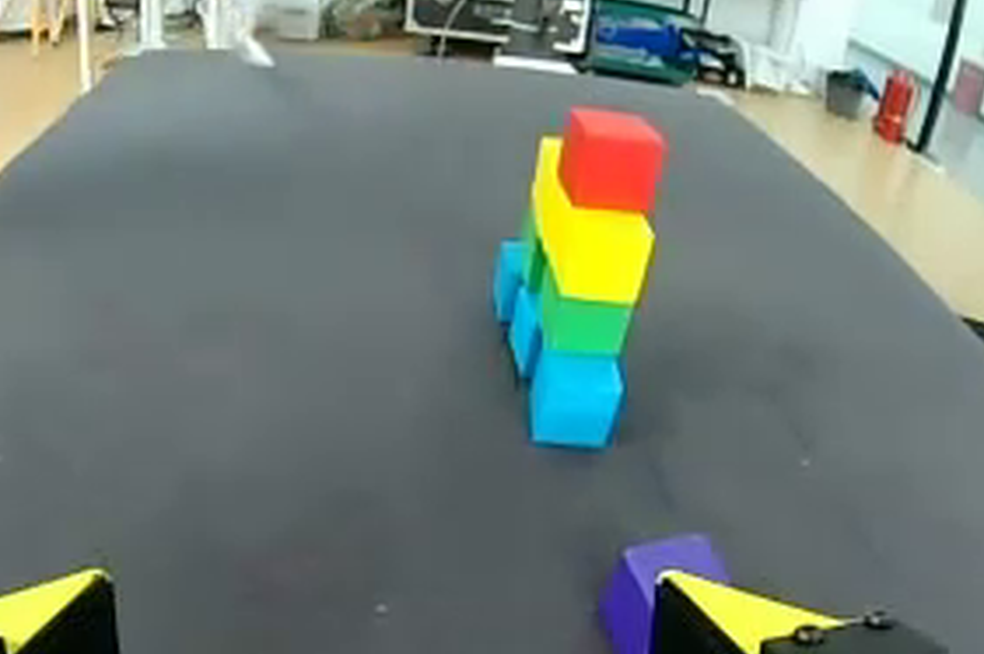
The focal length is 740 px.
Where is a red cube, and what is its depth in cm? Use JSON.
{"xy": [611, 155], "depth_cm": 25.2}
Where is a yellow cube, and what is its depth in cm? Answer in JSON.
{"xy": [593, 246], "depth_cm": 25.9}
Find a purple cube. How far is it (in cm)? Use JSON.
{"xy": [625, 610], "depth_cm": 20.6}
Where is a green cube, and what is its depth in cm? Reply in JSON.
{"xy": [579, 330], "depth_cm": 27.8}
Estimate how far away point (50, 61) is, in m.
3.48
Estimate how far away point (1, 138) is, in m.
2.57
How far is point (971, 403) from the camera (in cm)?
33.4
